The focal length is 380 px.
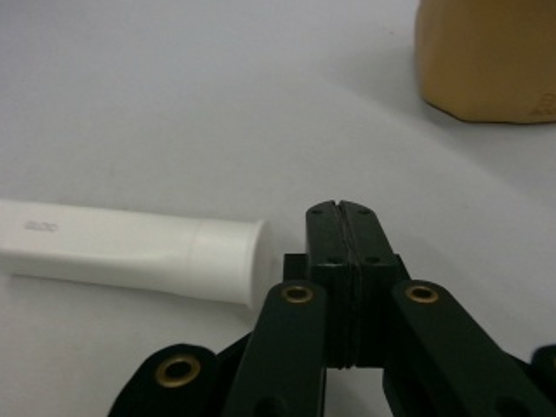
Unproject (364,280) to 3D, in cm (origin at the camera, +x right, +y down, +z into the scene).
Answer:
(1.7, 1.4, 7.3)

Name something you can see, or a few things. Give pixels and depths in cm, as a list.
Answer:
- white tube [119,249]: 11.2 cm

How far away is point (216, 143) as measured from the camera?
0.16 metres

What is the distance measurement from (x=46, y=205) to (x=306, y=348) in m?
0.10

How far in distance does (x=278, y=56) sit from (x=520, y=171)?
12.3 centimetres

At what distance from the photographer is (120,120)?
172 mm

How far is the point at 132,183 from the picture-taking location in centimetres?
15.1

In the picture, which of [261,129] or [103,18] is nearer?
[261,129]

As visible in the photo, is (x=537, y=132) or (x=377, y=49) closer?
(x=537, y=132)

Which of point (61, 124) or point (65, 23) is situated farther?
point (65, 23)

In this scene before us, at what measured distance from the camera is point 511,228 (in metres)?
0.13

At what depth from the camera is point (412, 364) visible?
0.06 m

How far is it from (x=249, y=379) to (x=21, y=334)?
0.10 meters

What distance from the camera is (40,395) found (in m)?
0.11

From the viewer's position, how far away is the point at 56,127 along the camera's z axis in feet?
0.57

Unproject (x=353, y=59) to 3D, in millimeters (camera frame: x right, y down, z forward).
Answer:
(38, -74, 185)

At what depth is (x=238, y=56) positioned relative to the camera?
0.19 meters

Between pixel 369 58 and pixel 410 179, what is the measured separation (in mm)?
78
